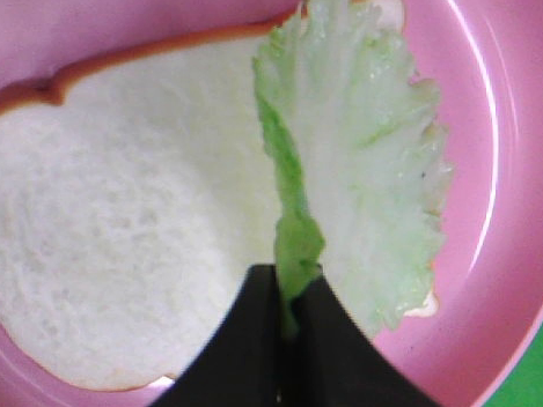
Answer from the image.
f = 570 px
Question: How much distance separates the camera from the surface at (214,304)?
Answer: About 17.1 centimetres

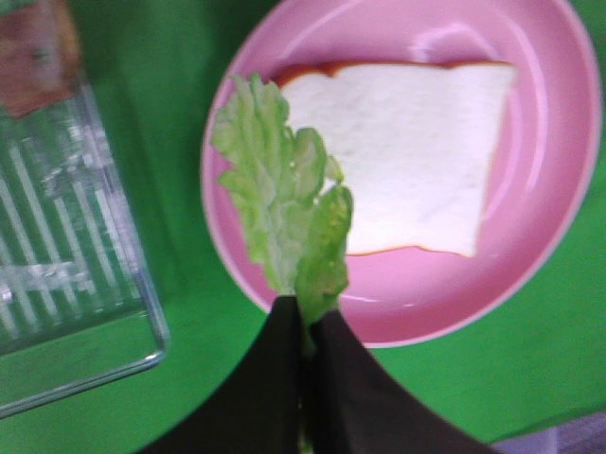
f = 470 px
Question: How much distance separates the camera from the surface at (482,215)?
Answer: About 26.1 centimetres

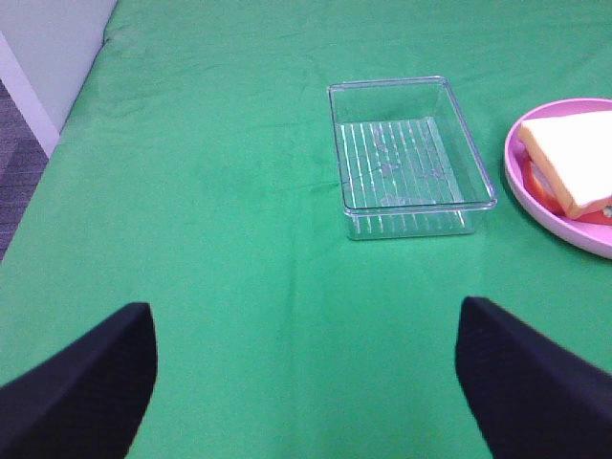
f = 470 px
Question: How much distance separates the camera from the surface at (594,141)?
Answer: About 44.7 centimetres

